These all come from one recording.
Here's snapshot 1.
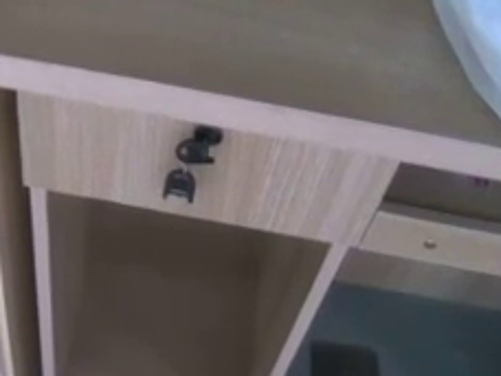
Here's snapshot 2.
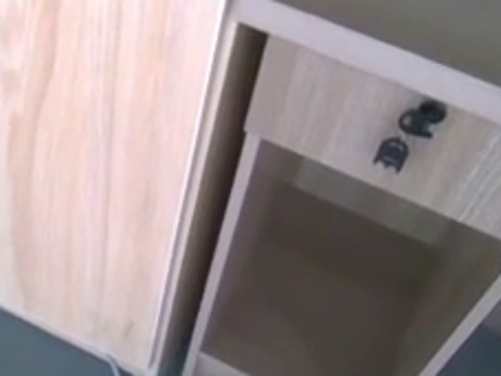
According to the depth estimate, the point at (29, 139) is 79.0 cm from the camera.
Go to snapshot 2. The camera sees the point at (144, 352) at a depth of 98.2 cm.
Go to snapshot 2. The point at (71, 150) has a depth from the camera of 77.8 cm.
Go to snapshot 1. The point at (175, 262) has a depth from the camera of 110.4 cm.
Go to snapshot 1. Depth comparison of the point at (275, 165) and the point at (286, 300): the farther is the point at (286, 300).
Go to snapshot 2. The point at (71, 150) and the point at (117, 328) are 29.8 cm apart.
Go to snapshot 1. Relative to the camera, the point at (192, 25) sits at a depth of 57.4 cm.
